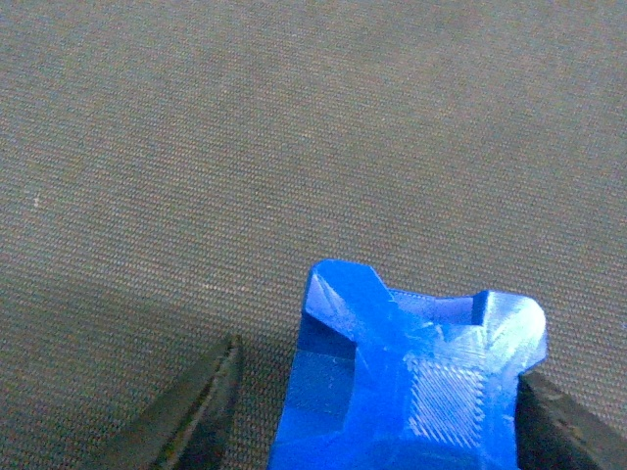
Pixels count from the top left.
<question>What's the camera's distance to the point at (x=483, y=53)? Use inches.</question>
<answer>about 9 inches</answer>
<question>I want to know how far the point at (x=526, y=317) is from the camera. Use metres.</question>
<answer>about 0.08 metres</answer>
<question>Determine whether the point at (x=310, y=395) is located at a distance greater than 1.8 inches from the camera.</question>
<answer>yes</answer>
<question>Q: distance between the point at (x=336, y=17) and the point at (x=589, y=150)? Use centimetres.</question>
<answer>about 15 centimetres</answer>
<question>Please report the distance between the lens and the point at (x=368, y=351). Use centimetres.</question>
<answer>about 7 centimetres</answer>
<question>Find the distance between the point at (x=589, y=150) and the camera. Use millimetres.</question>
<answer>about 196 millimetres</answer>
